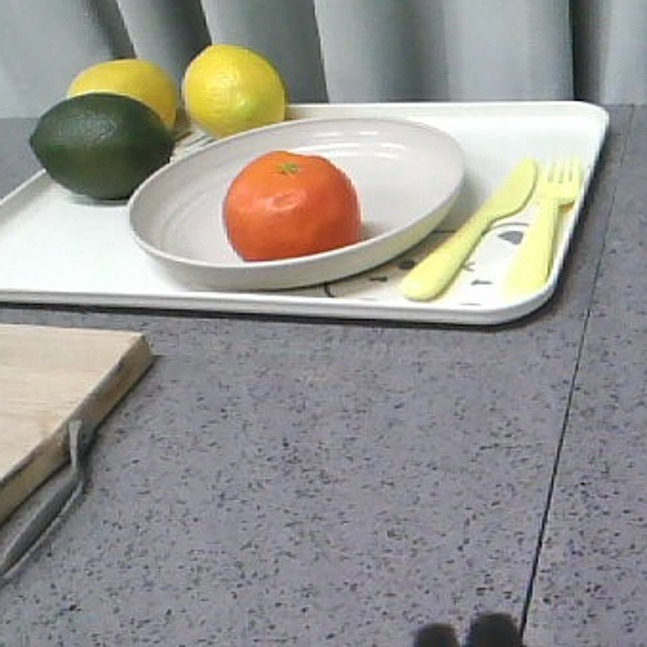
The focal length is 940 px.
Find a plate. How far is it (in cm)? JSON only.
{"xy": [403, 168], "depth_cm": 61.4}
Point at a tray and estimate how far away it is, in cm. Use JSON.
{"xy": [42, 247], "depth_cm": 58.3}
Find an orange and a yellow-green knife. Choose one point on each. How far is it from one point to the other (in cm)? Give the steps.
Orange: at (289, 207), depth ≈ 47.9 cm
Yellow-green knife: at (438, 270), depth ≈ 50.0 cm
Difference in the image plane ≈ 8.0 cm
Depth difference = 50.0 − 47.9 = 2.1 cm
Straight-line distance = √(difference in the image plane² + depth difference²) = √(8.0² + 2.1²) = 8.3 cm
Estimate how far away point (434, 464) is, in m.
0.390
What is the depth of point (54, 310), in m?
0.527
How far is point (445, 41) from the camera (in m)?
0.701
